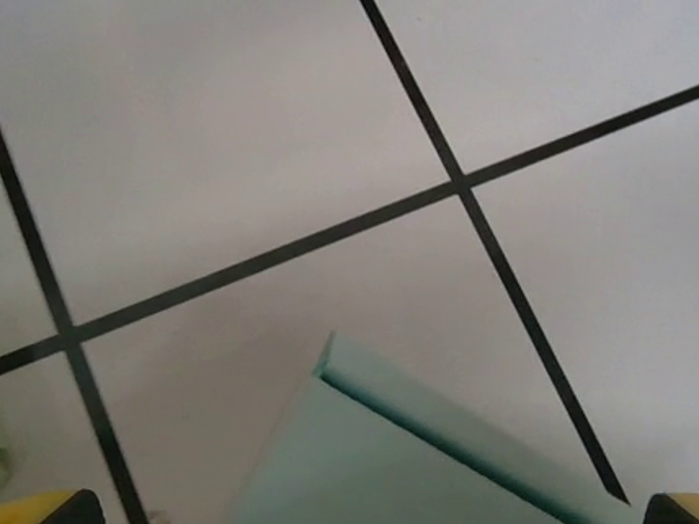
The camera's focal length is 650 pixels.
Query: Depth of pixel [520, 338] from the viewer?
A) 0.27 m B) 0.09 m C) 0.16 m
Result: C
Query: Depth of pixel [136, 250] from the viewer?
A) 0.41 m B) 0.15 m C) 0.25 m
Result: B
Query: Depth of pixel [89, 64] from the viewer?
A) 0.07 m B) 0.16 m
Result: B
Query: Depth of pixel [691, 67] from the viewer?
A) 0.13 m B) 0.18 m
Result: B
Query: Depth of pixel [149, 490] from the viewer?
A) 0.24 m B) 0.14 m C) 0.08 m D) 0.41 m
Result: B
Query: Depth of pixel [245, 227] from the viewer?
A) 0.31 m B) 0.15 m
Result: B
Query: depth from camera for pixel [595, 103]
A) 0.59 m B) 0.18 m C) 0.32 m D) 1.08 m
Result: B
